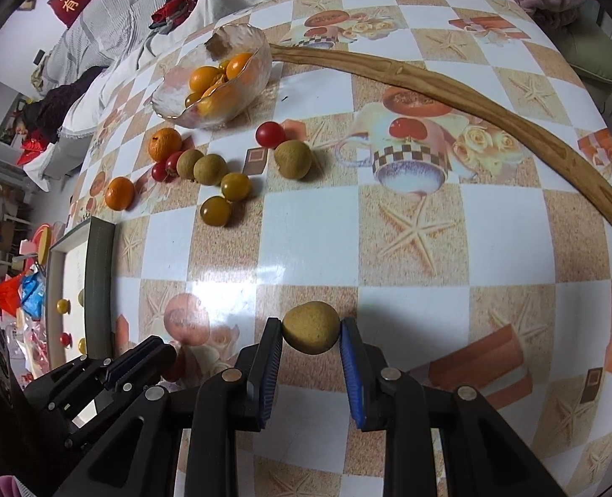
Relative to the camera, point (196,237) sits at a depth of nineteen centimetres.
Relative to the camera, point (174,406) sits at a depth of six centimetres.
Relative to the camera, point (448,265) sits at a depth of thirteen centimetres.
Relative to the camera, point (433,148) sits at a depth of fifteen centimetres.
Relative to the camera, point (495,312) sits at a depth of twelve centimetres.
